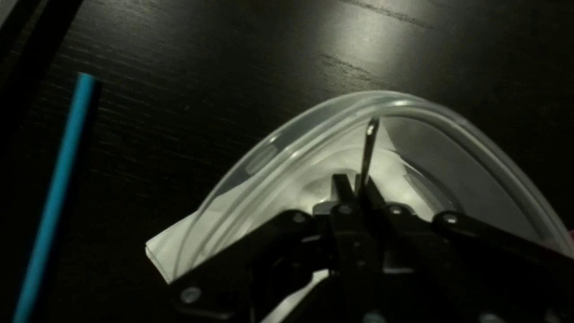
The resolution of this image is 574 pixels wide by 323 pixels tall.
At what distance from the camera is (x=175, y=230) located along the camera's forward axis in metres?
0.20

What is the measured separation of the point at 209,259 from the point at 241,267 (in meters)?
0.01

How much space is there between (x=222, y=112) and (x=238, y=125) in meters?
0.01

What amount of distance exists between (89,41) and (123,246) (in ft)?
0.41

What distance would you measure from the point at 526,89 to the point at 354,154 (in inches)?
5.49

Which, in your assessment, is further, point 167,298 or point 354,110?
point 354,110

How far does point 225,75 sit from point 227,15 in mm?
38

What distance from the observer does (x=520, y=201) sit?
0.15 metres

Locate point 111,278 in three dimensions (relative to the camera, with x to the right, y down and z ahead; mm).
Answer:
(-109, 71, 202)

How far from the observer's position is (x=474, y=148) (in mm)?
148

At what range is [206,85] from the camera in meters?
0.21

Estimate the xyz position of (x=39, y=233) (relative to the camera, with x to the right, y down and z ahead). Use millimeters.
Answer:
(-148, 42, 195)

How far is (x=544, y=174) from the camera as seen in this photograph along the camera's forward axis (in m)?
0.24

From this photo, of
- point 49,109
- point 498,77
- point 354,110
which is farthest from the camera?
point 498,77

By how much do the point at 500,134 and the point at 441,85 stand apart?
0.186 feet

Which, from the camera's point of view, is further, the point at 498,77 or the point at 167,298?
the point at 498,77

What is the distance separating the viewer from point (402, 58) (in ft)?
0.73

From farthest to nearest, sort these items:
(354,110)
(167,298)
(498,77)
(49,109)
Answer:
(498,77)
(49,109)
(354,110)
(167,298)

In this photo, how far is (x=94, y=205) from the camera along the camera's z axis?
7.85 inches

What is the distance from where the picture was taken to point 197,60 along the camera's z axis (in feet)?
0.67

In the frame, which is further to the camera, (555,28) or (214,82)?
(555,28)

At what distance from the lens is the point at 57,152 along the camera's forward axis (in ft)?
0.64

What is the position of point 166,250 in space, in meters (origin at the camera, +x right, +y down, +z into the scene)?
(-0.076, 0.054, 0.203)
